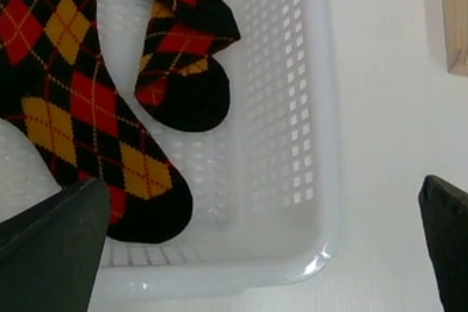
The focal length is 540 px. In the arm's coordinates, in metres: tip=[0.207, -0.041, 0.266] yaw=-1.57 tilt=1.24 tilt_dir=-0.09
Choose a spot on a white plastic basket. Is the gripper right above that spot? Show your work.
White plastic basket: pixel (319, 230)
Spot straight below the gripper: (185, 256)
Offset right in the image ≈ 0.076 m
Offset up in the image ≈ 0.015 m
Image right, in the arm's axes = (cos(yaw), sin(yaw)) = (cos(-1.57), sin(-1.57)) = (0.001, -1.000)
Image up, in the arm's axes = (-sin(yaw), cos(yaw)) = (1.000, 0.001)
Move = offset right × image right + offset up × image up = 0.076 × (0.001, -1.000) + 0.015 × (1.000, 0.001) = (0.015, -0.076) m
Target = tip + move = (0.207, -0.041) + (0.015, -0.076) = (0.222, -0.117) m
Length of the move = √(0.015² + (-0.076)²) = 0.077 m
Lined up (within 0.02 m)? 0.077 ≥ 0.02, so no
